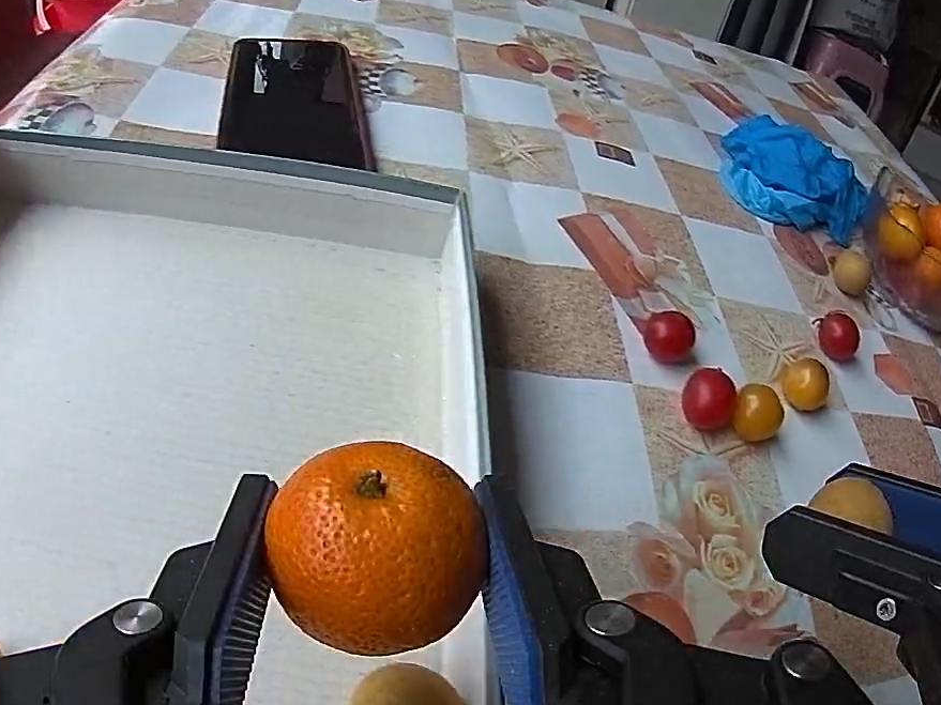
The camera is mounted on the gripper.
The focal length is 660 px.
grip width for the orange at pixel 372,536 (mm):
34
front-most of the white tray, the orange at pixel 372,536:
orange
